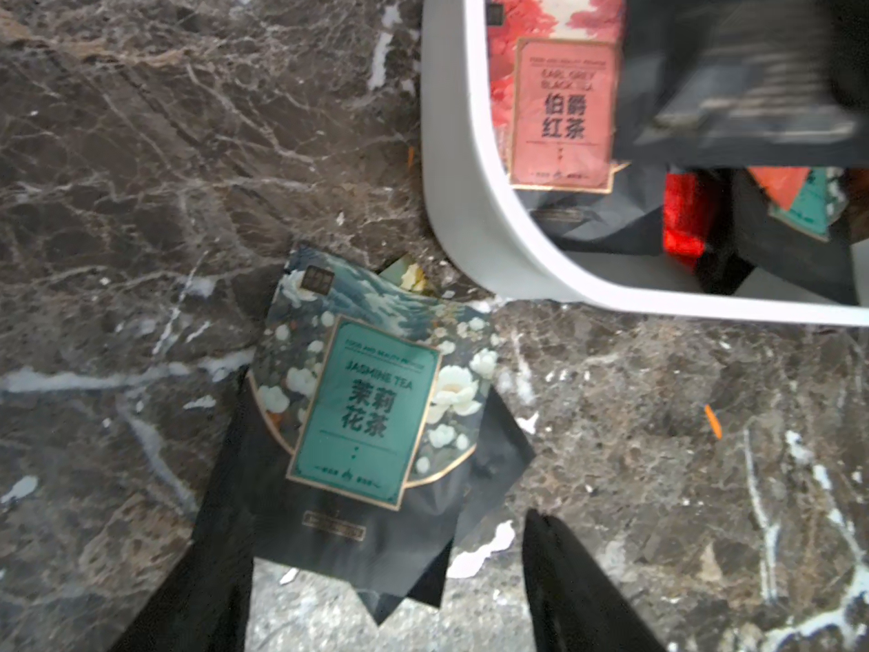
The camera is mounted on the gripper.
- How far is the green sachet from where the fingertips are? Use centimetres.
= 5.3
